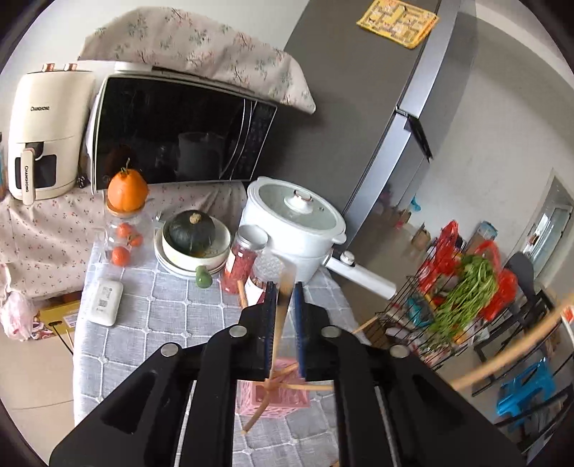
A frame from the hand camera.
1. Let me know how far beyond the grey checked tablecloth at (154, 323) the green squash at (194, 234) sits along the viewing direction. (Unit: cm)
9.2 cm
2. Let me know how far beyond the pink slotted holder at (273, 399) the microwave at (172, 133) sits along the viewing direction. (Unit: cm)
18.2 cm
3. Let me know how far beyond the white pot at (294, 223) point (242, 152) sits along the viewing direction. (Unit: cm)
15.3 cm
